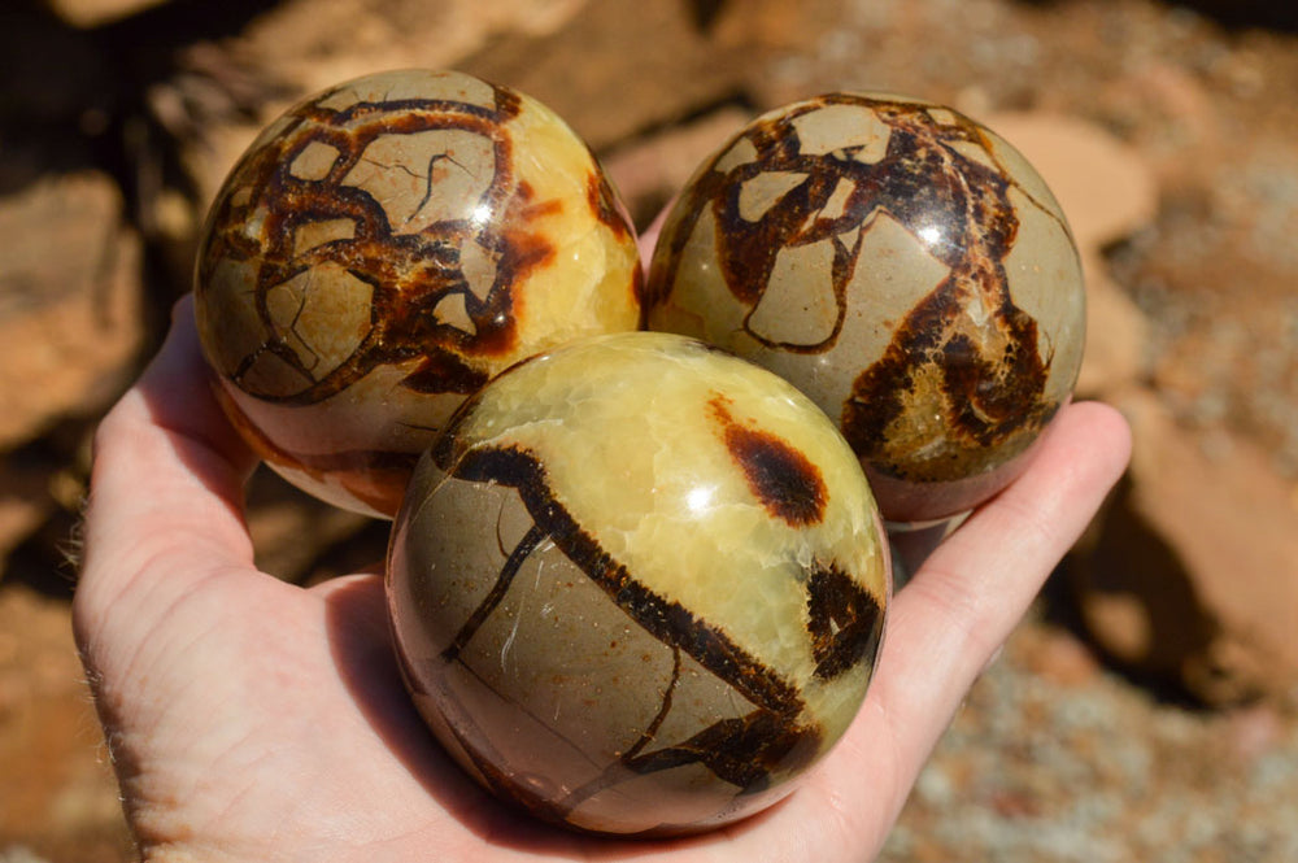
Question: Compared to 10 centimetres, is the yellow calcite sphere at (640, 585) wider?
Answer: no

